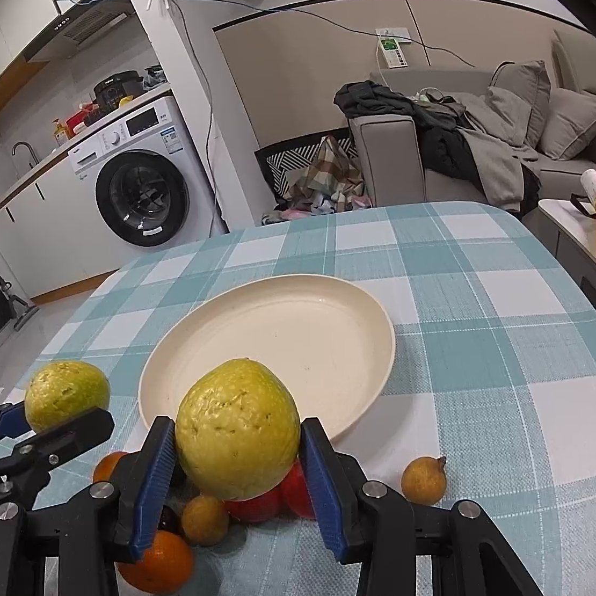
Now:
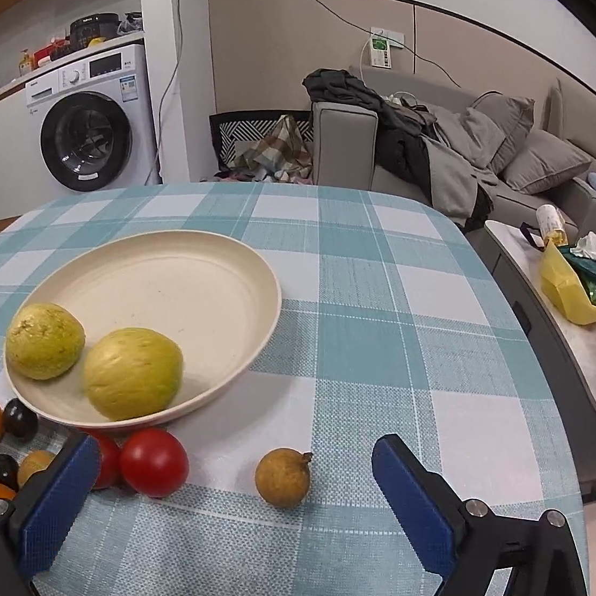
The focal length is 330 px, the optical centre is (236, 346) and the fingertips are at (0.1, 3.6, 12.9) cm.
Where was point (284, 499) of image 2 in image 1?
[429, 499]
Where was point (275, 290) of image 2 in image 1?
[385, 320]
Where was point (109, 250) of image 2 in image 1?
[218, 303]
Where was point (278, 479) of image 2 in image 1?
[423, 483]
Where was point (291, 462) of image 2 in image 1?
[431, 467]
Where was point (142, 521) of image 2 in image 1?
[305, 542]
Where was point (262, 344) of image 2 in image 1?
[388, 371]
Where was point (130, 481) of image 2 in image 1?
[294, 508]
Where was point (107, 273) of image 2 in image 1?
[219, 325]
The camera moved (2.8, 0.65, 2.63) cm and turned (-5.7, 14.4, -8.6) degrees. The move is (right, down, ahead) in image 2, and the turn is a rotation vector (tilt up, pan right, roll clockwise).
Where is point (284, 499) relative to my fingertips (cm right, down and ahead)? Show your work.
Match in image 1: (429, 499)
Lens distortion: too large to triangulate
Depth by eye ≈ 13.2 cm
Right of the camera ≈ 2.1 cm
Down from the camera ≈ 6.6 cm
Offset = (right, down, depth) - fingertips = (2.1, 6.6, 13.2) - (0.1, 3.6, 12.9) = (2.0, 3.0, 0.3) cm
Is that point where the fingertips would close? no
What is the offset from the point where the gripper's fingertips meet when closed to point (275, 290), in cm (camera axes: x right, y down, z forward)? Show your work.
Match in image 1: (385, 320)
Lens distortion: too large to triangulate
Depth by eye ≈ 22.0 cm
Right of the camera = (x - centre x) · depth / focal length = (275 - 236) · 22.0 / 330 = 2.6 cm
Down from the camera = (y - centre y) · depth / focal length = (290 - 346) · 22.0 / 330 = -3.7 cm
Offset = (right, down, depth) - fingertips = (2.6, -3.7, 22.0) - (0.1, 3.6, 12.9) = (2.5, -7.3, 9.1) cm
Is that point where the fingertips would close? no
